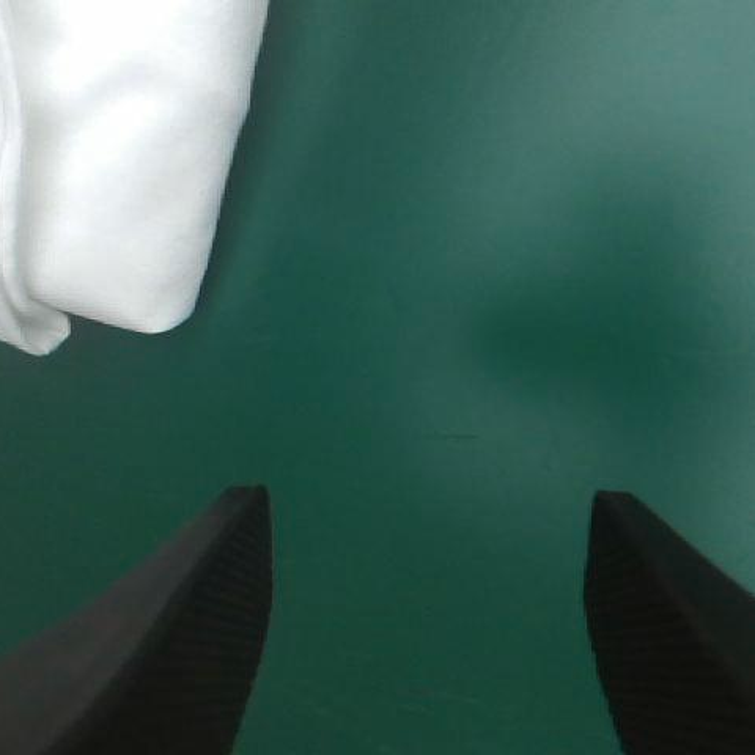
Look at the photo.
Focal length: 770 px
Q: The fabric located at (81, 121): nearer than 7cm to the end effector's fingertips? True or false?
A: False
